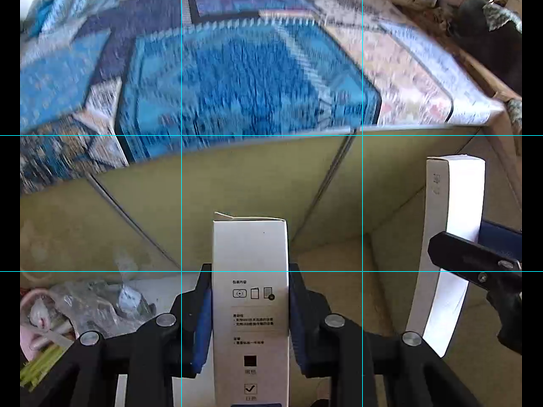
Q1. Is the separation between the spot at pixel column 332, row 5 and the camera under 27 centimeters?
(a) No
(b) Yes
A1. (a) No

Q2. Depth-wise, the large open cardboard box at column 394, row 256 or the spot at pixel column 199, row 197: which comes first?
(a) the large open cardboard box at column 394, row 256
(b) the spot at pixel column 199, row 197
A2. (b) the spot at pixel column 199, row 197

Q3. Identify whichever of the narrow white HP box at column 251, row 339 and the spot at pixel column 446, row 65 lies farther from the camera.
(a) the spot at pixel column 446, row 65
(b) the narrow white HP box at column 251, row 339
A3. (a) the spot at pixel column 446, row 65

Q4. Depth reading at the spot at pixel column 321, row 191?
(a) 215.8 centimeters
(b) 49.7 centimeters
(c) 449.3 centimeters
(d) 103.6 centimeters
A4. (b) 49.7 centimeters

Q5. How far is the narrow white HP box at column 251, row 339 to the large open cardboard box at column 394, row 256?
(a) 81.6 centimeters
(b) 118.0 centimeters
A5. (a) 81.6 centimeters

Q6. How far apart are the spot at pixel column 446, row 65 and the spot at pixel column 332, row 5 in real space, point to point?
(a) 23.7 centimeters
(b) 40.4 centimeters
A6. (a) 23.7 centimeters

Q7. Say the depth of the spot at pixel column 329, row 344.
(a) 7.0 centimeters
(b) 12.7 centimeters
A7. (a) 7.0 centimeters

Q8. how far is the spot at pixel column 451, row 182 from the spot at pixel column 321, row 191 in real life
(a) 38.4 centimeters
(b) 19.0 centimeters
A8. (a) 38.4 centimeters

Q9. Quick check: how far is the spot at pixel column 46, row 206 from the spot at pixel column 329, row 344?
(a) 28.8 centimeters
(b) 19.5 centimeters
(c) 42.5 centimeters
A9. (c) 42.5 centimeters

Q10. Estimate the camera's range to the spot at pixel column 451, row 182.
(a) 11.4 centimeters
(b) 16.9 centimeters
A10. (a) 11.4 centimeters

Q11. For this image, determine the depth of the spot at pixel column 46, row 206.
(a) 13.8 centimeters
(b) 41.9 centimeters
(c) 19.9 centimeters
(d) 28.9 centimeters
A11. (d) 28.9 centimeters

